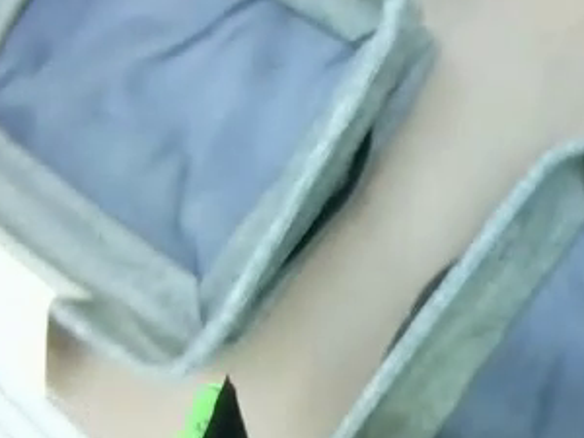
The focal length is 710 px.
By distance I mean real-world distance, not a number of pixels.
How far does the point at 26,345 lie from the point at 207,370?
0.104m

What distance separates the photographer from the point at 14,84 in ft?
1.427

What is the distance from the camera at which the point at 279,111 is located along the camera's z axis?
1.286 feet

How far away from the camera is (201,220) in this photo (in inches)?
15.75

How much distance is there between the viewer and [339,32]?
1.257ft

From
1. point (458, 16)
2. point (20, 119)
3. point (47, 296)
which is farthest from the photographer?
point (20, 119)

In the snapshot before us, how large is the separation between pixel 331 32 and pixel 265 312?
159mm

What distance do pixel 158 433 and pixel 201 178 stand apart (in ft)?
0.499

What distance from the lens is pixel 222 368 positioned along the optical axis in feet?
1.311

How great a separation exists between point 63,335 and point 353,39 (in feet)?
0.808

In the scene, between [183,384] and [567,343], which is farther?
[183,384]

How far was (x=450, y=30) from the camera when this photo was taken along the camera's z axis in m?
0.377

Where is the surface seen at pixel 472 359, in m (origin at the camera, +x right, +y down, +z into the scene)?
(0.093, 0.074, 0.359)

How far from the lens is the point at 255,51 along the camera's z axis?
398 mm

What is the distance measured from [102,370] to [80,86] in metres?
0.172

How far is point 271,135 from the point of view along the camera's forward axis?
392 millimetres

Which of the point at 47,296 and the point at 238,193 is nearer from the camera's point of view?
the point at 47,296

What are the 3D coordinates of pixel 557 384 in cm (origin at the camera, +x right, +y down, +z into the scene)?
(13.9, 8.9, 35.1)

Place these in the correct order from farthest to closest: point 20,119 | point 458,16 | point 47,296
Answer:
1. point 20,119
2. point 458,16
3. point 47,296

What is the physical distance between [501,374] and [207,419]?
269 millimetres

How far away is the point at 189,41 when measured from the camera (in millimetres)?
409

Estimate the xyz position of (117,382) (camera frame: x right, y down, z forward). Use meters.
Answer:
(-0.107, 0.097, 0.414)
